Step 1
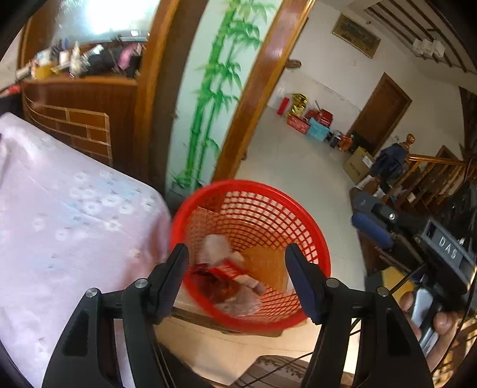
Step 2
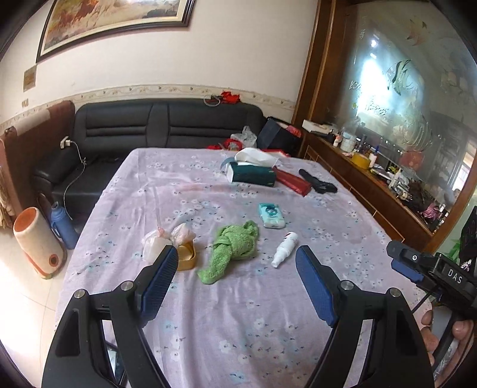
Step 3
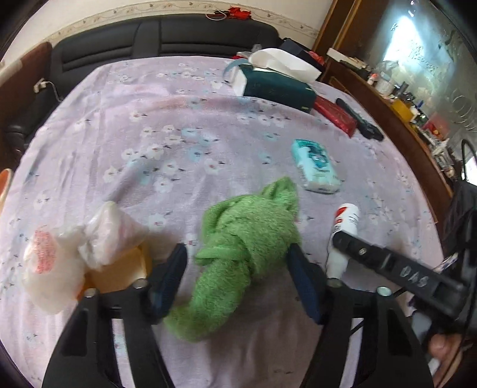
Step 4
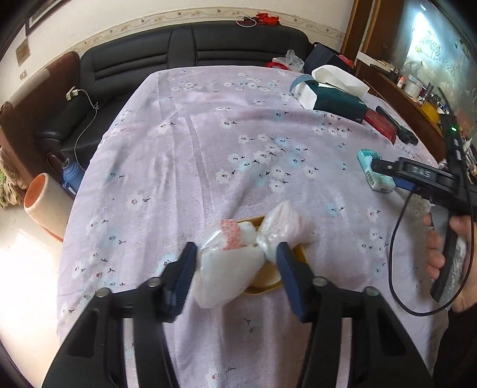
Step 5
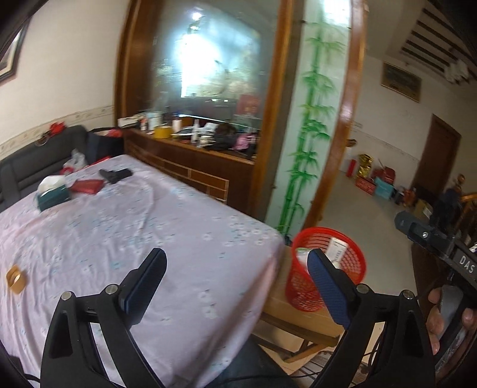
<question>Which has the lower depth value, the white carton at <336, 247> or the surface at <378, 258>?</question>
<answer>Comparing the white carton at <336, 247> with the surface at <378, 258>, the nearer to the camera is the white carton at <336, 247>.</answer>
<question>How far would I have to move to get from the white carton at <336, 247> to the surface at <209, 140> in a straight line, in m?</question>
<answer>The estimated distance from the surface at <209, 140> to the white carton at <336, 247> is 0.61 meters.</answer>
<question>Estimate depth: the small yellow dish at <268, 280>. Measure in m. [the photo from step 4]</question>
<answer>The camera sees the small yellow dish at <268, 280> at a depth of 0.13 meters.</answer>
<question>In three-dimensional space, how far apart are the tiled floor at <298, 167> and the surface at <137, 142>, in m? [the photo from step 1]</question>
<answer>The Euclidean distance from the tiled floor at <298, 167> to the surface at <137, 142> measures 2.03 meters.</answer>
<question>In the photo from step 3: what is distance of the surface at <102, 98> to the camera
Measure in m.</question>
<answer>The surface at <102, 98> has a depth from the camera of 0.23 meters.</answer>
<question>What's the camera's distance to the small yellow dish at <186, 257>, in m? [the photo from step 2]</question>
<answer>The small yellow dish at <186, 257> is at a depth of 0.31 meters.</answer>
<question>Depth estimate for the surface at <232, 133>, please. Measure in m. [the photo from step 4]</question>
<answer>The depth of the surface at <232, 133> is 0.26 meters.</answer>
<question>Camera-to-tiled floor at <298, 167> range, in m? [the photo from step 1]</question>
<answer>The tiled floor at <298, 167> sits 2.17 meters from the camera.</answer>
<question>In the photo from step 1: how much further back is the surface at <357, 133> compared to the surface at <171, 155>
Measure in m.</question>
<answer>From the camera, the surface at <357, 133> is more distant than the surface at <171, 155> by 2.67 meters.</answer>
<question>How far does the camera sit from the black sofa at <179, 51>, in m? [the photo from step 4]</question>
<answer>Measured from the camera, the black sofa at <179, 51> is 0.88 meters away.</answer>
